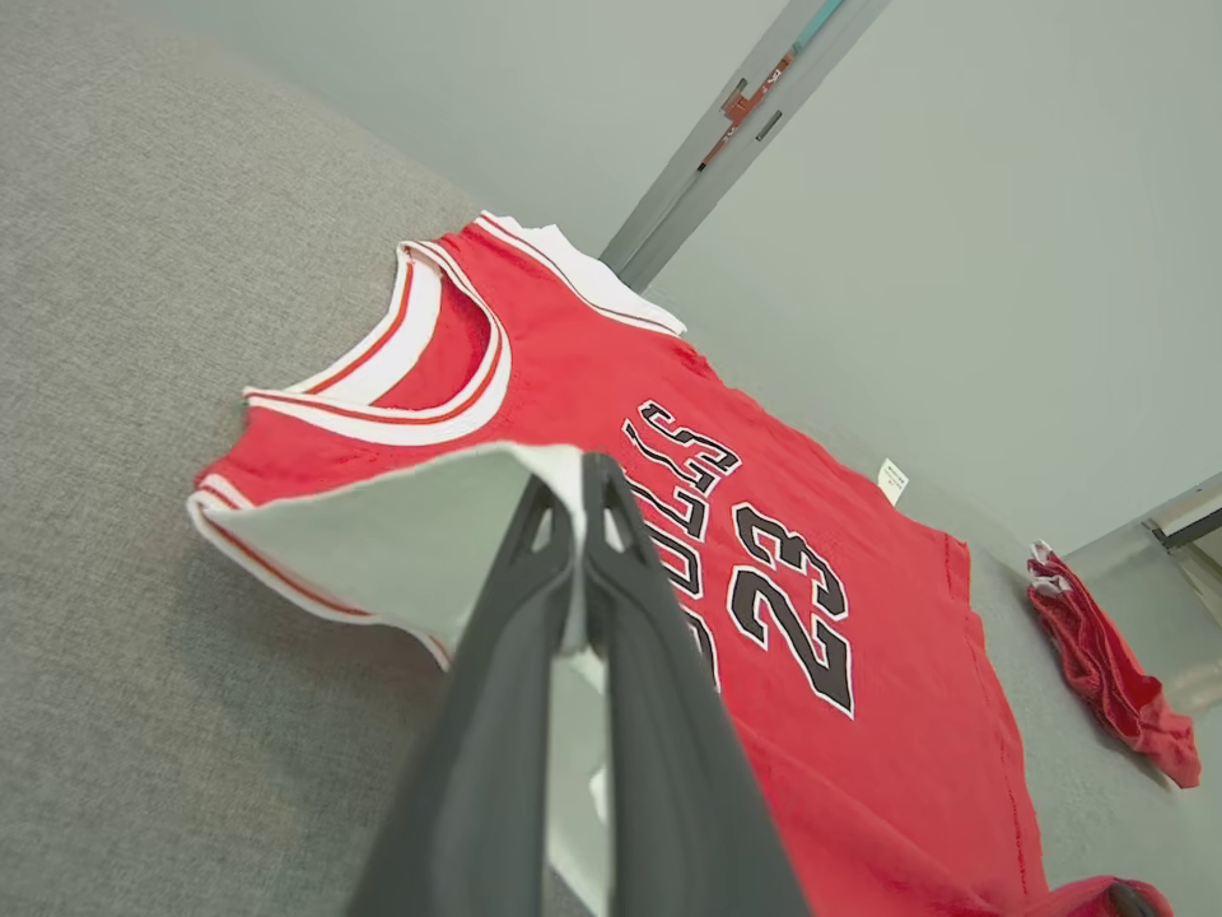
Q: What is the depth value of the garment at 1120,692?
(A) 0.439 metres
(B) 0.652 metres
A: (A) 0.439 metres
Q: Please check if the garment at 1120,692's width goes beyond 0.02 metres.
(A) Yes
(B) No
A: (A) Yes
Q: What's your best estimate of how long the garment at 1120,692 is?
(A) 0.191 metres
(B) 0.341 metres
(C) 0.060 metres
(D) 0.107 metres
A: (A) 0.191 metres
